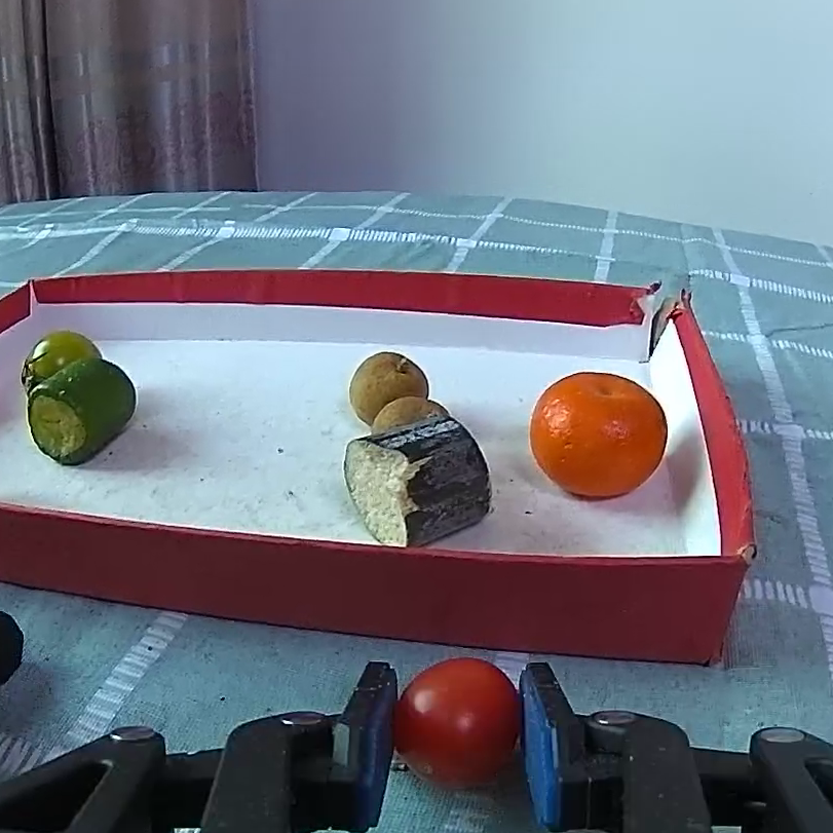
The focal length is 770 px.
Sliding the camera sideways to centre the orange at (598, 432), which way should it move, right or left?
right
Poking the orange at (598, 432) so it moves away from the image's vertical centre line: left or right side?
left
To lose sight of the green tomato at (55, 349) as quickly as possible by panning, which way should the camera go, left or right?
right
